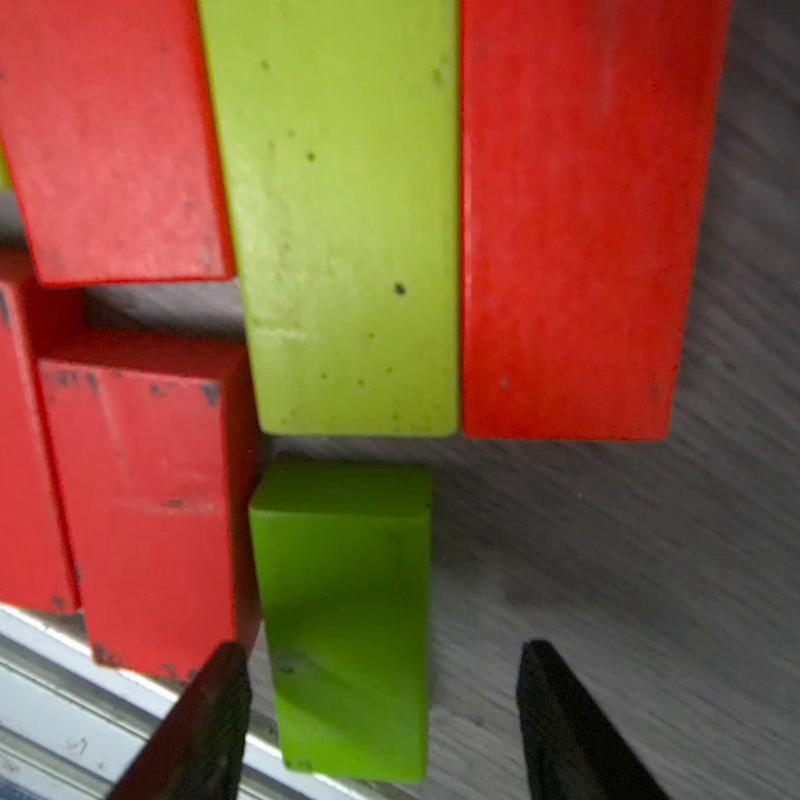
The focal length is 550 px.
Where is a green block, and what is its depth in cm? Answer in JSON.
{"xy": [339, 566], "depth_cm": 9.0}
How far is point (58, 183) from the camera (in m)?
0.070
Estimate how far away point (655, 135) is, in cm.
6.1
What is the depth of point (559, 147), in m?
0.063
